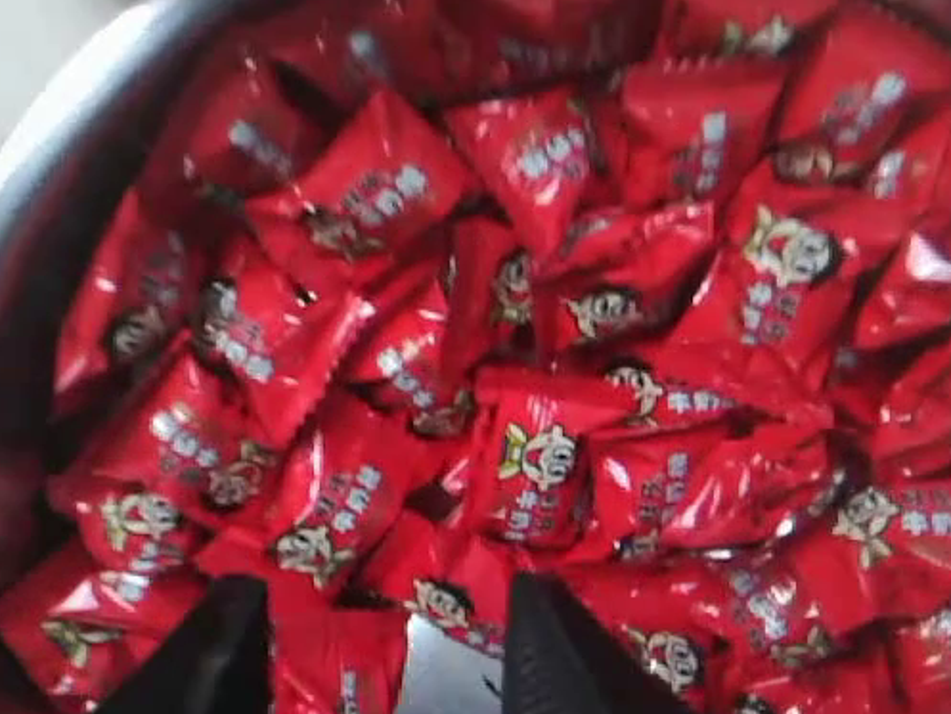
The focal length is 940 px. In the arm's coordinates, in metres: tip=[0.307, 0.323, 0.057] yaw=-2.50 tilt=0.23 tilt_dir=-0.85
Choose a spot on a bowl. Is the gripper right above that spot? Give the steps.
Bowl: at (446, 693)
Where the gripper would land: (392, 522)
Offset right in the image ≈ 0.011 m
Offset up in the image ≈ -0.038 m
Image right, in the arm's axes = (cos(yaw), sin(yaw)) = (cos(-2.50), sin(-2.50)) = (-0.801, -0.598)
Image up, in the arm's axes = (-sin(yaw), cos(yaw)) = (0.598, -0.801)
Move = offset right × image right + offset up × image up = 0.011 × (-0.801, -0.598) + (-0.038) × (0.598, -0.801) = (-0.032, 0.024) m
New position = tip + move = (0.307, 0.323) + (-0.032, 0.024) = (0.275, 0.347) m
Length of the move = √((-0.032)² + 0.024²) = 0.040 m
Lined up (within 0.02 m)? 0.040 ≥ 0.02, so no
